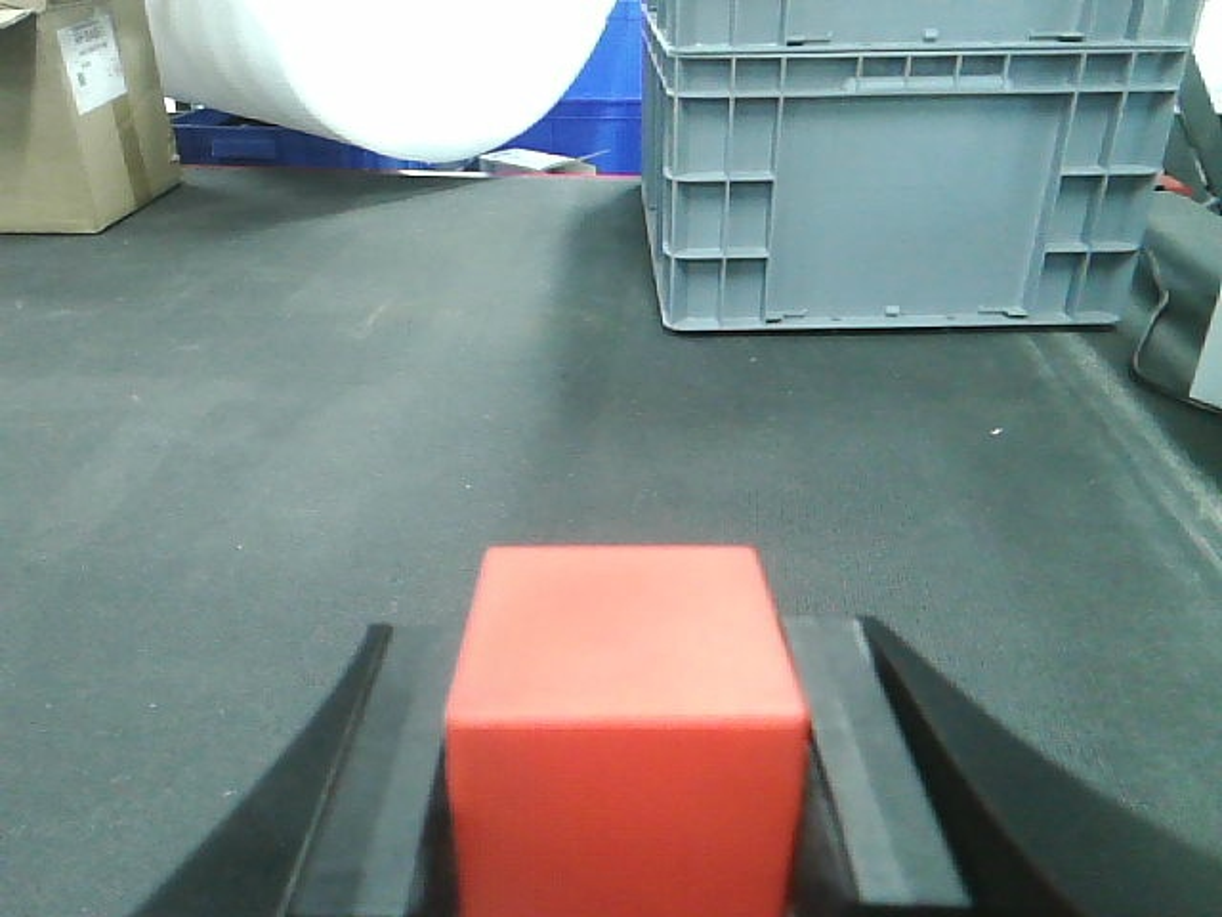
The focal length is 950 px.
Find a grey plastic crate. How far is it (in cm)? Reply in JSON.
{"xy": [898, 161], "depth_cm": 78.9}
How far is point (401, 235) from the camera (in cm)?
113.0
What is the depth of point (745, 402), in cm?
74.0
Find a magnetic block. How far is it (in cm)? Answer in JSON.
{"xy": [625, 726], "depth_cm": 8.6}
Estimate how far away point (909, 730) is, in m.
0.094
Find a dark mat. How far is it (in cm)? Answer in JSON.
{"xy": [384, 423], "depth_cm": 70.6}
